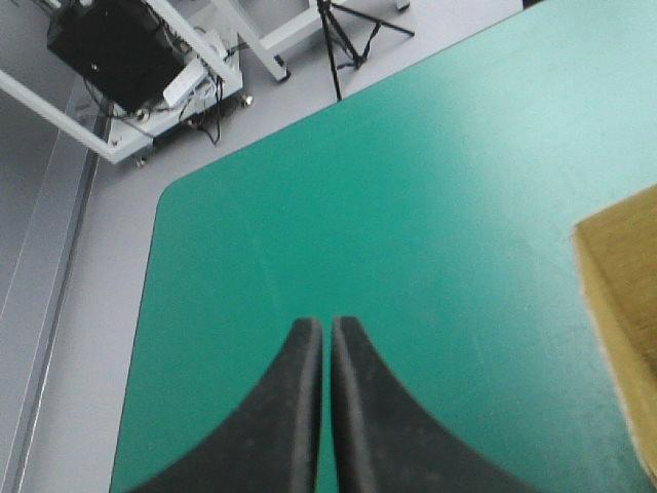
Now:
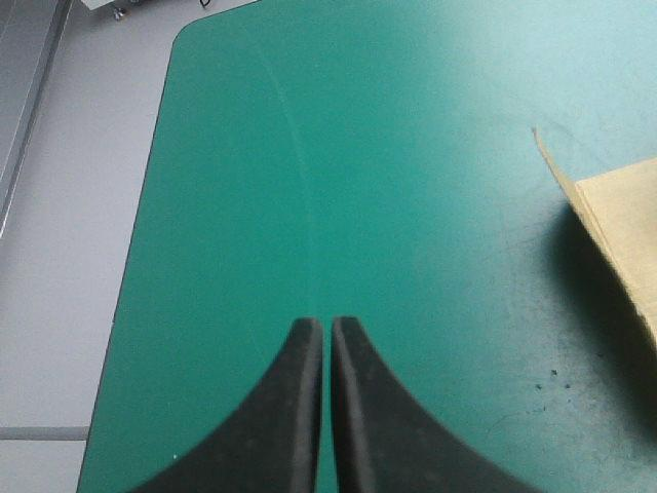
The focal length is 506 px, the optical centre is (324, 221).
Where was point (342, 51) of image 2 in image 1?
[305, 193]
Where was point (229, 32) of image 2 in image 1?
[205, 187]
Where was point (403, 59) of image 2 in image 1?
[361, 192]
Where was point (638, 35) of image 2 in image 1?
[579, 140]
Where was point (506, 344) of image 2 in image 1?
out of view
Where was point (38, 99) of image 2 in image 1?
[72, 252]
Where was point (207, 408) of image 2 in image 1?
out of view
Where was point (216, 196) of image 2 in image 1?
[198, 357]
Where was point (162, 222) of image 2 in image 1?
[149, 391]
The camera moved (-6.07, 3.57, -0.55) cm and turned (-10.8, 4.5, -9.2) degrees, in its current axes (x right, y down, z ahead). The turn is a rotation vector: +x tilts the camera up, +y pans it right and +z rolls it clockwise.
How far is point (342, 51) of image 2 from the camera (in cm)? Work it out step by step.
Same point in image 1: (305, 193)
Lens distortion: small
Without the rotation = (305, 193) rotated by (10.8, -4.5, 9.2) degrees = (277, 89)
Shift in x = 277 − 342 = -65 px
Pixels from centre = 277 − 324 = -47 px
Depth = (focal length × move right − pixels from centre × move ahead) ÷ shift = (506 × (-6.07) − (-47) × (-0.55)) ÷ (-65) = (-3071.42 − 25.85) ÷ (-65) = -3097.27 ÷ (-65) = 47.7 cm
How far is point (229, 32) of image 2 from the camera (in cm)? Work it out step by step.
Same point in image 1: (205, 187)
Lens distortion: small
Without the rotation = (205, 187) rotated by (10.8, -4.5, 9.2) degrees = (173, 64)
Shift in x = 173 − 229 = -56 px
Pixels from centre = 173 − 324 = -151 px
Depth = (focal length × move right − pixels from centre × move ahead) ÷ shift = (506 × (-6.07) − (-151) × (-0.55)) ÷ (-56) = (-3071.42 − 83.05) ÷ (-56) = -3154.47 ÷ (-56) = 56.3 cm
